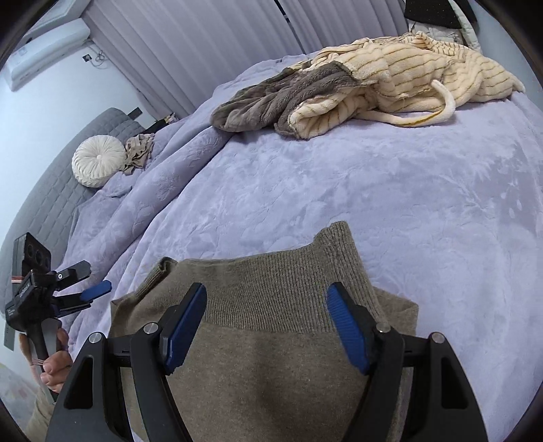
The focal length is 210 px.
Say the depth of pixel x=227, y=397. It's 146 mm away.
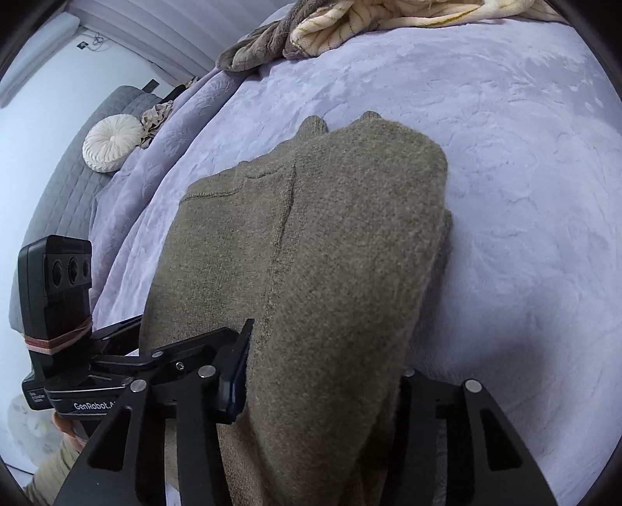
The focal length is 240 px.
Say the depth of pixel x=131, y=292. It's 331 mm away.
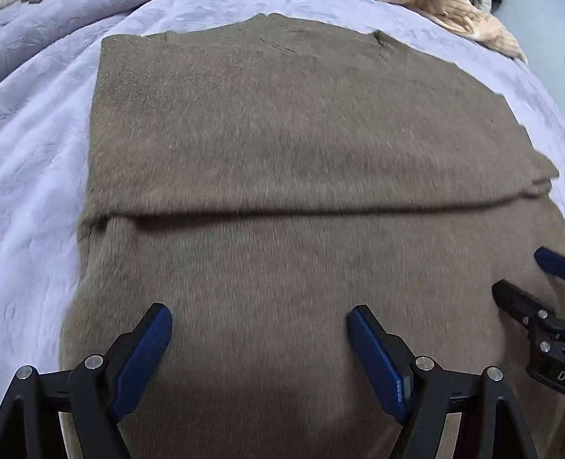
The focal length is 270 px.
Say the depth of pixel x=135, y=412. It's 77 mm away.
